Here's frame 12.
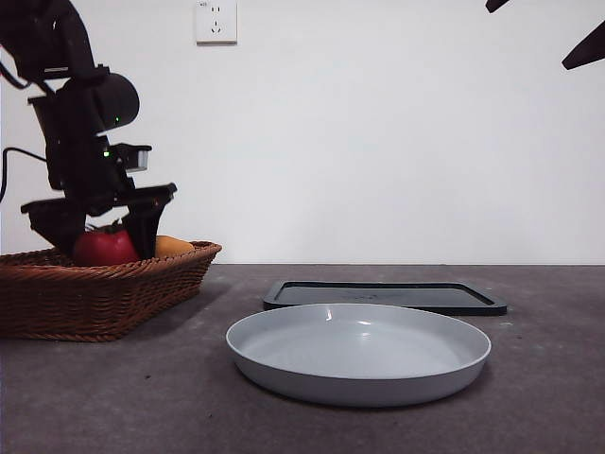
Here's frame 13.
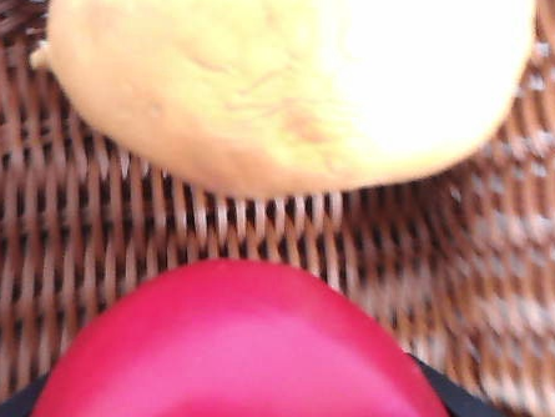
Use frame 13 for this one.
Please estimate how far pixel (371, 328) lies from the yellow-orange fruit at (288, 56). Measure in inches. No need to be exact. Just about 2 inches.
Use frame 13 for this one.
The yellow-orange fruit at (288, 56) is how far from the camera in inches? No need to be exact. About 4 inches.
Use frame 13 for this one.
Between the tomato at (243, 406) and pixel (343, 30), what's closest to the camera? That would be the tomato at (243, 406).
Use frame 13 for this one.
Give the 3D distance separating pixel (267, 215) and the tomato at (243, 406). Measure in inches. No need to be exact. About 4 inches apart.
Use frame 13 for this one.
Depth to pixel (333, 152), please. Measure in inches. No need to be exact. It's roughly 4 inches from the lens.
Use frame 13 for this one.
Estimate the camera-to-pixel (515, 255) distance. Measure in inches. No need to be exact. Estimated at 5 inches.
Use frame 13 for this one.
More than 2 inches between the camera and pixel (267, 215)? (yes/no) Yes.
